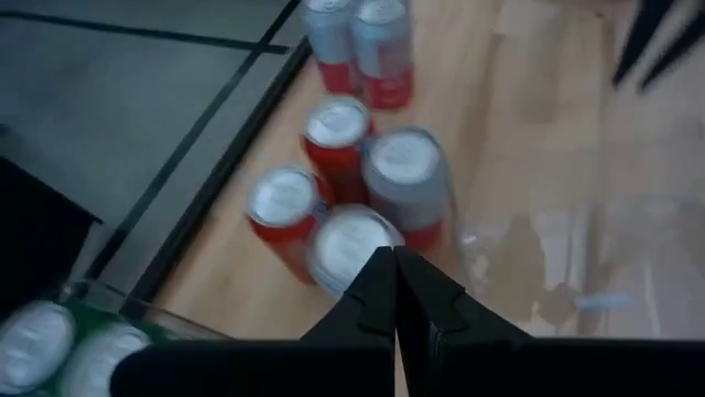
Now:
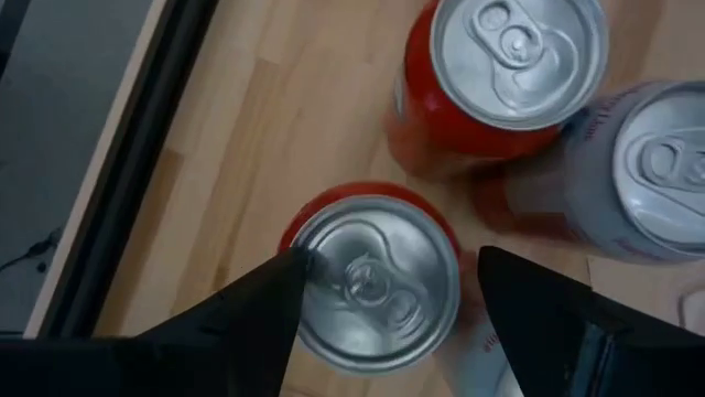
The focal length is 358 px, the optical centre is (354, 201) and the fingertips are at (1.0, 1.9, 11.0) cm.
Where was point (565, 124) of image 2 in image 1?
[360, 144]
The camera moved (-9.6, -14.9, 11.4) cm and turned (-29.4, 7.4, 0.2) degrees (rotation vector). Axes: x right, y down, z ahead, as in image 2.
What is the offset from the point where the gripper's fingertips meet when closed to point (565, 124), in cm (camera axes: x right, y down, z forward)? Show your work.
In image 1: (360, 144)
Lens distortion: small
With the camera's turn undone = (360, 144) rotated by (29.4, -7.4, -0.2) degrees = (307, -85)
Shift in x = 307 − 565 = -258 px
Pixels from centre = 307 − 354 = -47 px
Depth = (focal length × move right − pixels from centre × move ahead) / shift = (358 × (-9.6) − (-47) × 11.4) / (-258) = (-3436.8 − (-535.8)) / (-258) = -2901 / (-258) = 11.2 cm
Right of the camera = (x − centre x) × depth / focal length = (565 − 354) × 11.2 / 358 = 6.6 cm
Down from the camera = (y − centre y) × depth / focal length = (124 − 201) × 11.2 / 358 = -2.4 cm
Offset = (right, down, depth) − fingertips = (6.6, -2.4, 11.2) − (1.0, 1.9, 11.0) = (5.6, -4.3, 0.2) cm
Between the fingers? no
